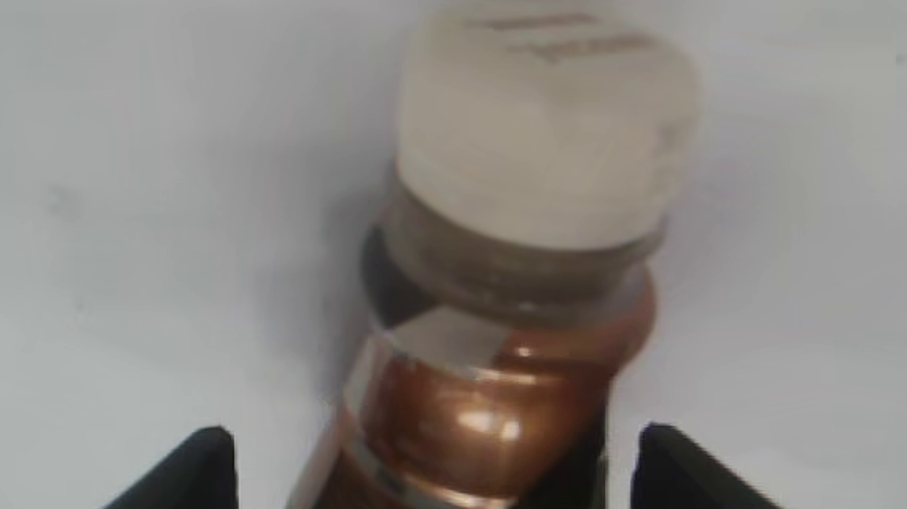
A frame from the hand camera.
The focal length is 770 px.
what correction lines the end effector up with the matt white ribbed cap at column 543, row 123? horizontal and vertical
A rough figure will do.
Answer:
Roughly 0.01 m right and 0.06 m up.
